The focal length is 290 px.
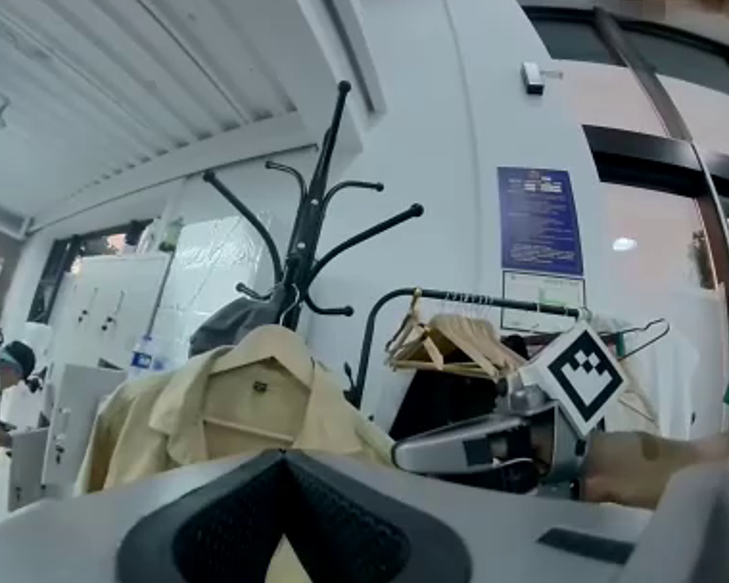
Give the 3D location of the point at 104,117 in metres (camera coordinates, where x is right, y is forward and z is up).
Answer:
(-1.770, 1.382, 1.351)

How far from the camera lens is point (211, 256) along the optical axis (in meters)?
0.852

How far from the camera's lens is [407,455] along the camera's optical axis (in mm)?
216

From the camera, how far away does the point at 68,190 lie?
2.211 metres

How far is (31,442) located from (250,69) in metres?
2.169

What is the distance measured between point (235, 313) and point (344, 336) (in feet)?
2.364

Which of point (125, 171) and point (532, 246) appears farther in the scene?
point (125, 171)

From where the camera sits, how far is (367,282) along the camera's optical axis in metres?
1.174

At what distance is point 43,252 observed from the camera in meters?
2.558

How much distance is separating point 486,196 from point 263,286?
3.111 ft

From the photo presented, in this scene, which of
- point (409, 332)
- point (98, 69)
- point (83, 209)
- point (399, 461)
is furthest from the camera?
point (83, 209)

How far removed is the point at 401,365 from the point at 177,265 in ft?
2.814

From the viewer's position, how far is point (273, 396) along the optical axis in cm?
37.9

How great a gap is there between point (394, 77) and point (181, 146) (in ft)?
5.174

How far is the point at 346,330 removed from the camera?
111.5 centimetres

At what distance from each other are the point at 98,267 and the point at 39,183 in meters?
2.941

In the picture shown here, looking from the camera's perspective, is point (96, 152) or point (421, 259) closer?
point (421, 259)

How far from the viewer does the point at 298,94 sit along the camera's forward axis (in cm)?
113.1

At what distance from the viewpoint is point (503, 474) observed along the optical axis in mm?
213

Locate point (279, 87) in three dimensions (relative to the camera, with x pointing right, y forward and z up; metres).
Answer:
(-0.402, 1.387, 1.146)

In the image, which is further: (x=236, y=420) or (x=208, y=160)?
(x=208, y=160)

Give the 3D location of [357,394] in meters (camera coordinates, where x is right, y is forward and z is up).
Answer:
(-0.011, 0.800, -0.288)

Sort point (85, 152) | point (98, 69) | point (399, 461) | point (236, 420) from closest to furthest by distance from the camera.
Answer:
point (399, 461) → point (236, 420) → point (98, 69) → point (85, 152)
